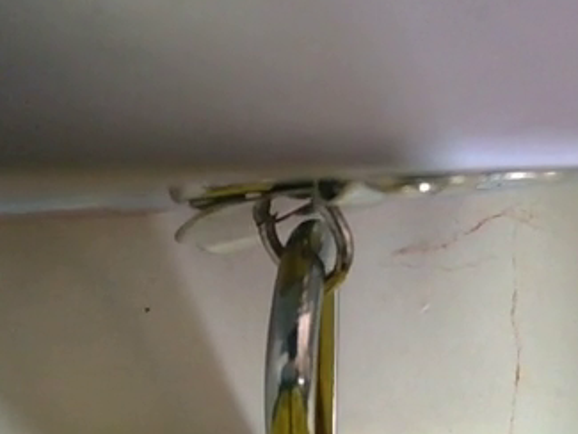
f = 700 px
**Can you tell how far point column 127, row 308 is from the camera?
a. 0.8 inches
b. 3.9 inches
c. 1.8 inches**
b

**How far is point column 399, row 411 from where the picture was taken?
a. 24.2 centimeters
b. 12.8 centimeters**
b

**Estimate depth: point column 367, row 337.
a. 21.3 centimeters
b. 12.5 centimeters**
b

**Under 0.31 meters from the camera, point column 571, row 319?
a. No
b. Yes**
b

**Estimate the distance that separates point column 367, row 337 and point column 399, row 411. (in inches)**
0.6 inches

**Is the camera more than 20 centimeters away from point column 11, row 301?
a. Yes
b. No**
b

